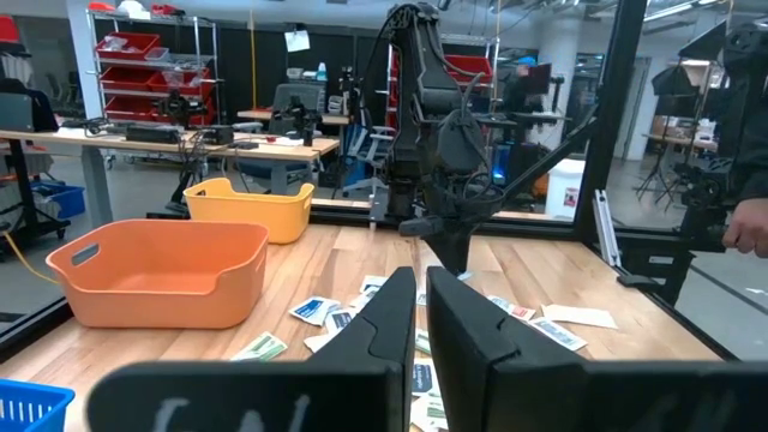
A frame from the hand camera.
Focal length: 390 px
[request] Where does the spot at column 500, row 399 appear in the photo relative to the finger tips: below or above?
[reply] below
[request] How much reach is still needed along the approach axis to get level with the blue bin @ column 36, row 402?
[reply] 0.100 metres
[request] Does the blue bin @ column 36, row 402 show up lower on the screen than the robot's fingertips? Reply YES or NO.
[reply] YES
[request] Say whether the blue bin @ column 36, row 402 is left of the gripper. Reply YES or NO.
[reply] YES
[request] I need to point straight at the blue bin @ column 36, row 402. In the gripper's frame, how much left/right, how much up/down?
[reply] 0.241 metres left, 0.144 metres down
